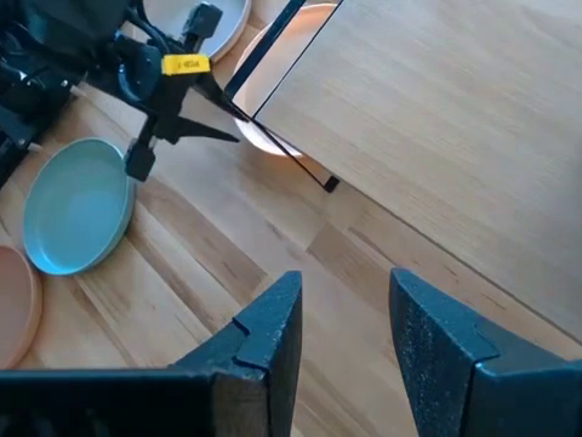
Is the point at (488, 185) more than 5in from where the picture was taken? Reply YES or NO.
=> YES
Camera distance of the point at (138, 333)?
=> 18.2in
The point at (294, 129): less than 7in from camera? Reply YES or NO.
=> NO
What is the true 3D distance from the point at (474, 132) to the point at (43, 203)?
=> 22.7in
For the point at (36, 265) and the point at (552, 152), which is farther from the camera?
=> The point at (36, 265)
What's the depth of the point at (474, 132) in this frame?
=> 8.7in
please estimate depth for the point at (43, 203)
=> 22.5in
